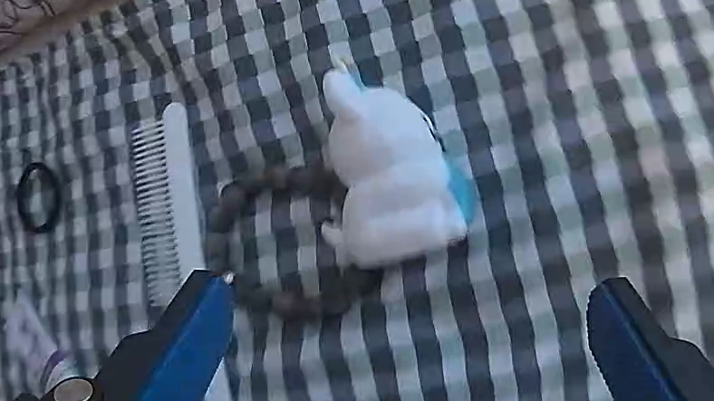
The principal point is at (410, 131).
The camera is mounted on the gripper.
Give the 3D coordinates of the white comb relative to the camera origin, in mm, with the axis convention x right, y down, z forward. -> (-118, 18, 246)
Estimate the camera-relative 3D coordinates of the white animal figurine. Units: mm. Axes: x right, y down, z forward. -> (-1, 29, 210)
